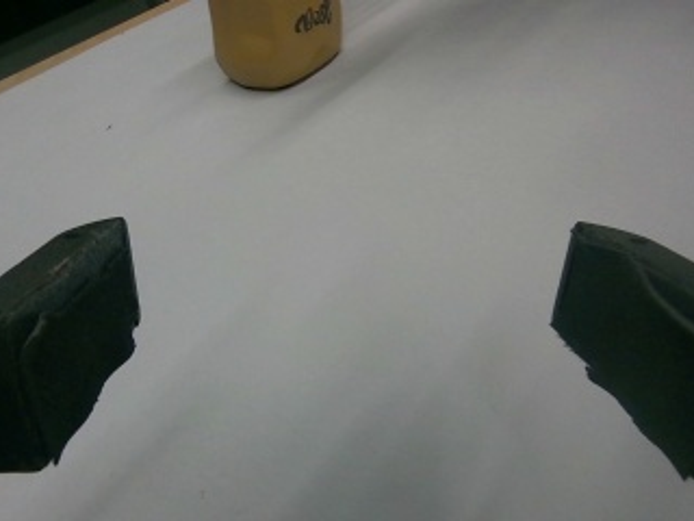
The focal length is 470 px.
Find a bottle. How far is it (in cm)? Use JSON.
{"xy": [276, 35], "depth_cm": 26.5}
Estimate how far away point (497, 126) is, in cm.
22.8
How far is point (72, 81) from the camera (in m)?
0.363
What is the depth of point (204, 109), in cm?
29.0
